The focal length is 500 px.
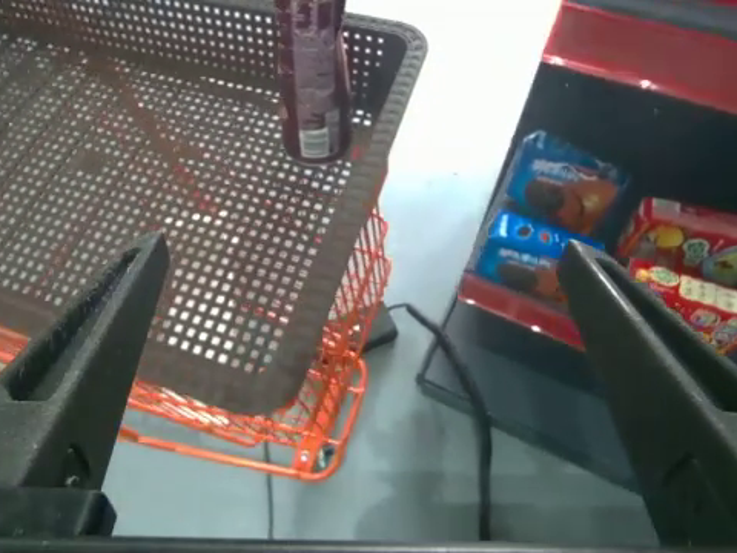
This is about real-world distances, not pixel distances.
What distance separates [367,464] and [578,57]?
0.751 m

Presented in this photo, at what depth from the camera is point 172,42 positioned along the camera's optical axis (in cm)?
46.4

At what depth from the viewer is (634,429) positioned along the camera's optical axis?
0.327 ft

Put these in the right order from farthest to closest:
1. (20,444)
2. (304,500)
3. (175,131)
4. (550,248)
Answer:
(304,500) → (550,248) → (175,131) → (20,444)

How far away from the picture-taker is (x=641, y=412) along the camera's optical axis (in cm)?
9.7

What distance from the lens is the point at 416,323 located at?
1048 mm

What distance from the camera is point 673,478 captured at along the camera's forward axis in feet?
0.288

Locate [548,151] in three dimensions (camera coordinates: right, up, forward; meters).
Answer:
(0.219, 0.152, 0.635)

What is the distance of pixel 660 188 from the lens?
2.071 feet

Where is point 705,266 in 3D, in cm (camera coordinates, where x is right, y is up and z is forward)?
(39.6, 1.1, 62.6)

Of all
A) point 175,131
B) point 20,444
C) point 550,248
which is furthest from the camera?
point 550,248

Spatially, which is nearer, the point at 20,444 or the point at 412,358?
the point at 20,444

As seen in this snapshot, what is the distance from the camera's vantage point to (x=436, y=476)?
0.904m

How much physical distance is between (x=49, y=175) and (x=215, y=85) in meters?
0.174

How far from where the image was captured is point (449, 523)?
866 millimetres

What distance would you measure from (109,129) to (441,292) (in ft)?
2.577

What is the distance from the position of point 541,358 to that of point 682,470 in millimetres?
926

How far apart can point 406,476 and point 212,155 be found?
0.690 meters

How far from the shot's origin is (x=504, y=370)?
0.949 metres

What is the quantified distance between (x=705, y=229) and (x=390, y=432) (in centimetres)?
59.1

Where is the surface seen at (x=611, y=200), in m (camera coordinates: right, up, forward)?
(0.290, 0.091, 0.628)

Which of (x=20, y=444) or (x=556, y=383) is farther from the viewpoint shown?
(x=556, y=383)
